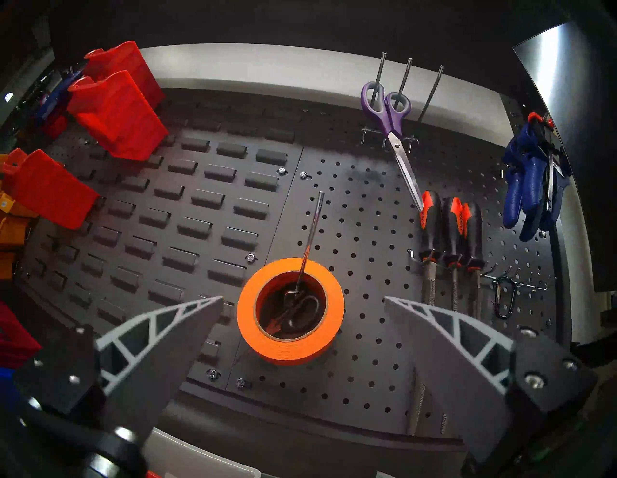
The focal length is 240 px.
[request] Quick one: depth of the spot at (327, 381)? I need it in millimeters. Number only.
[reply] 263
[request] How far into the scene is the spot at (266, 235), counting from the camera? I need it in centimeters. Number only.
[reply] 33.6
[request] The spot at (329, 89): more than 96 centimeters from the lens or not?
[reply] nope
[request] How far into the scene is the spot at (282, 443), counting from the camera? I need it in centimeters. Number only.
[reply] 24.6
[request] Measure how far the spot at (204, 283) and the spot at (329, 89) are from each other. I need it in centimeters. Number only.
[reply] 60.8
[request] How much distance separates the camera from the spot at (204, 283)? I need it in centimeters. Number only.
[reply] 31.0
